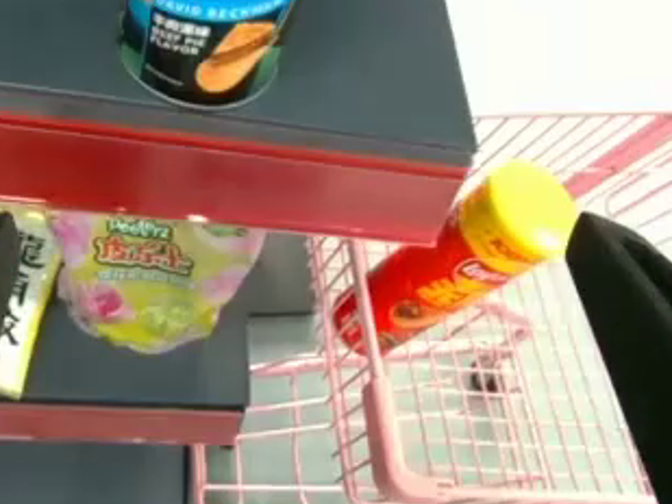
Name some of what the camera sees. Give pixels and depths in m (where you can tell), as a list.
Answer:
- cart (533, 448)
- red can (455, 263): 0.506 m

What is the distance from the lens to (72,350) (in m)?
0.624

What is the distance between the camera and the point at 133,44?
26.1cm

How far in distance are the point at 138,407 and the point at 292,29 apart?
0.428m

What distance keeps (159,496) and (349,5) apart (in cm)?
83.2

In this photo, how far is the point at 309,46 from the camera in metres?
0.312

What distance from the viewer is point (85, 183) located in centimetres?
27.6

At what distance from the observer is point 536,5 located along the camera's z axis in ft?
7.184

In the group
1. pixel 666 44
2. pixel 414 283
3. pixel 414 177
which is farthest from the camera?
pixel 666 44

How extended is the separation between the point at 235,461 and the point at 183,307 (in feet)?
1.704

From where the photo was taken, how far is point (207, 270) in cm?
56.0

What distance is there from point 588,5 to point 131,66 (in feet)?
7.422

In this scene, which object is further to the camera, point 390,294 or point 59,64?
point 390,294

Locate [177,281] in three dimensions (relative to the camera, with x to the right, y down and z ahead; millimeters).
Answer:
(-131, 25, 571)

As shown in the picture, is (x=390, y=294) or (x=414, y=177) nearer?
(x=414, y=177)

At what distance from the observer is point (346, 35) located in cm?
32.6

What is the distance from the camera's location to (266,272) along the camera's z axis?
4.211 feet

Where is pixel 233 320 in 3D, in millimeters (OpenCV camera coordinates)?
(-104, 69, 697)
